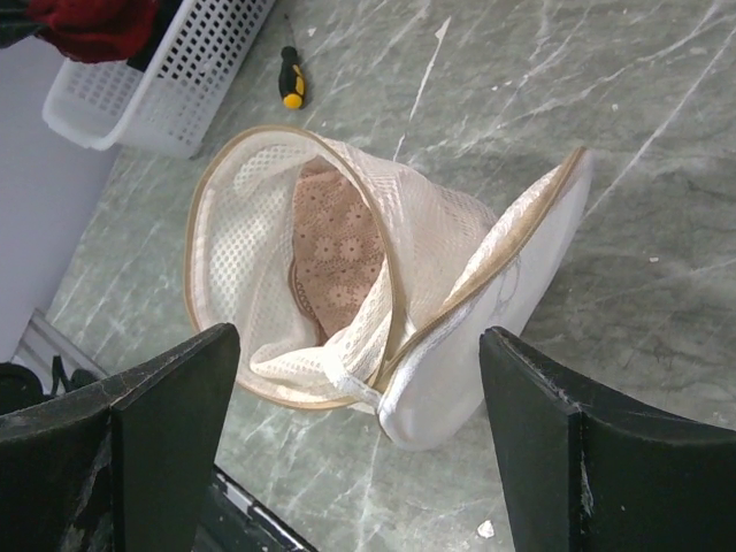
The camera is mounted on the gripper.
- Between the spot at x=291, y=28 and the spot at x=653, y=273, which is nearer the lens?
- The spot at x=653, y=273 is nearer the lens.
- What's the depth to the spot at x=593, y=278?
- Looks like 0.294 m.
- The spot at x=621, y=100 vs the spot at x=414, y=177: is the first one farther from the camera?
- Yes.
